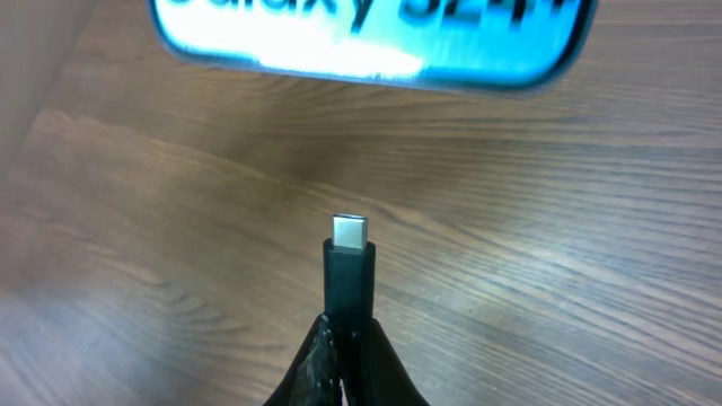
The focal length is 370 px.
Work out how far the spot at pixel (625, 385) is from the camera's viewpoint. Reply in plain English.
The distance from the camera to the spot at pixel (625, 385) is 25.2cm.
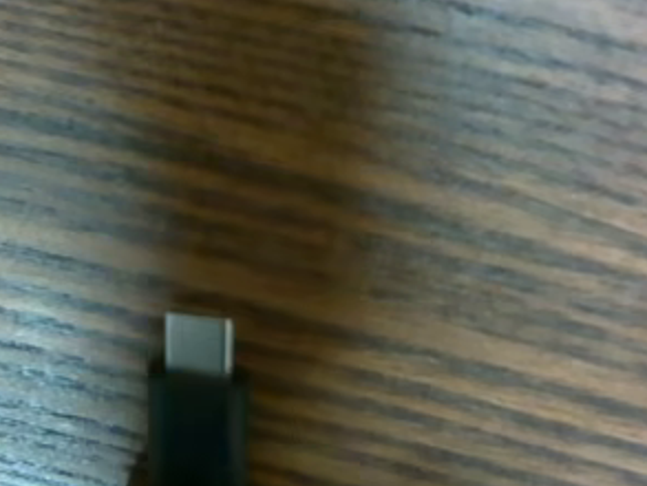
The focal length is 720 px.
Work out how far the spot at pixel (614, 138) is from the camera's viewpoint. Reply in plain English.
The distance from the camera to the spot at pixel (614, 138) is 8.5cm.
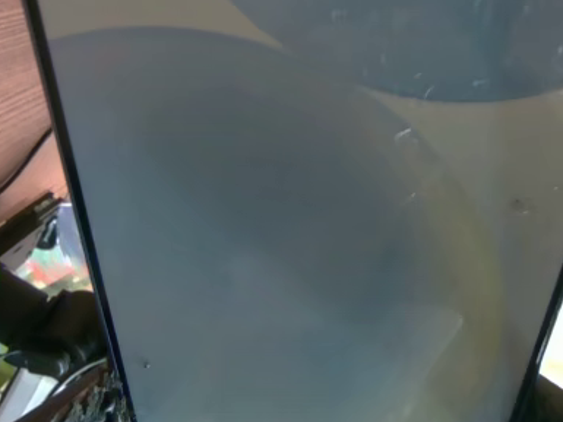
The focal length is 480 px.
Work out how far the spot at pixel (75, 113) is from the camera's viewpoint. Reply in plain English.
The distance from the camera to the spot at pixel (75, 113) is 6.7cm.
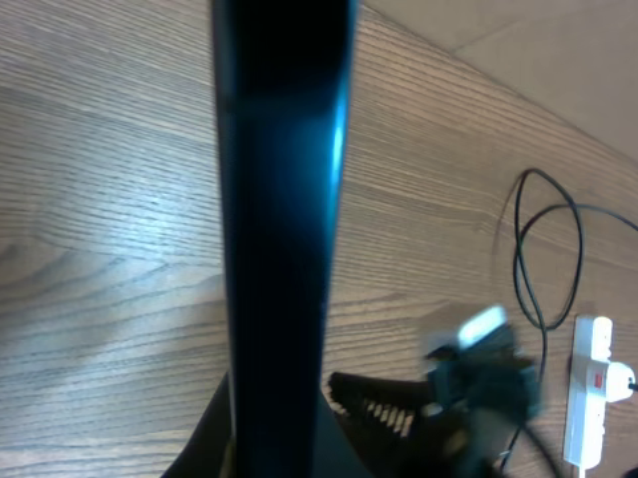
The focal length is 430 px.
Work out how far the spot at pixel (19, 206) is from the camera's viewpoint. Reply in plain English.
The distance from the camera to the spot at pixel (19, 206) is 24.1cm.
